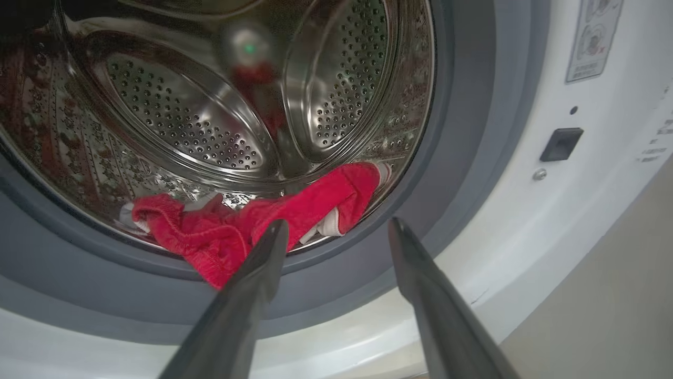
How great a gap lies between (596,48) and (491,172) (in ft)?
0.25

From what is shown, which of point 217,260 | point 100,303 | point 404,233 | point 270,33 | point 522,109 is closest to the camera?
point 404,233

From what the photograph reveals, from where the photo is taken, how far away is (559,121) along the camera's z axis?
0.473ft

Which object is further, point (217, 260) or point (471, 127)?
point (217, 260)

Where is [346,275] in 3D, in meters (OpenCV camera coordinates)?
(0.010, 0.079, 0.222)

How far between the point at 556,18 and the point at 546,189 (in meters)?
0.12

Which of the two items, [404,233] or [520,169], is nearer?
[404,233]

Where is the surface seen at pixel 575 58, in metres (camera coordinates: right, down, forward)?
(0.119, -0.062, 0.120)

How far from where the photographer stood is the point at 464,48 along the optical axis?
13.2 cm

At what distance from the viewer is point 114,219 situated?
22.2 cm

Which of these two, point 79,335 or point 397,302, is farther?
point 397,302

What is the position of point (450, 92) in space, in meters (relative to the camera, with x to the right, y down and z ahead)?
(0.070, -0.055, 0.154)

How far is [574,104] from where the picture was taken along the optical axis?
0.14 meters

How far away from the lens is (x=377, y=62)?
42.4 centimetres

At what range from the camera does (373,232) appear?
0.762 feet

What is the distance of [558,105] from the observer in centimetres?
13.6

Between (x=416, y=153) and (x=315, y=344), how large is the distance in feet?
0.70

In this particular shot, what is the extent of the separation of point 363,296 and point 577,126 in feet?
0.61

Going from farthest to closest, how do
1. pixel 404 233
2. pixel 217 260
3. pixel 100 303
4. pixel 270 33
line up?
pixel 270 33, pixel 217 260, pixel 100 303, pixel 404 233

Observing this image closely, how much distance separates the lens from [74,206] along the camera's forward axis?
0.636 ft

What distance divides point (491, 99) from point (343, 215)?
153 millimetres

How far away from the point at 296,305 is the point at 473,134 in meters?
0.19

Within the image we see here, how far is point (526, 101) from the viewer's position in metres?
0.13
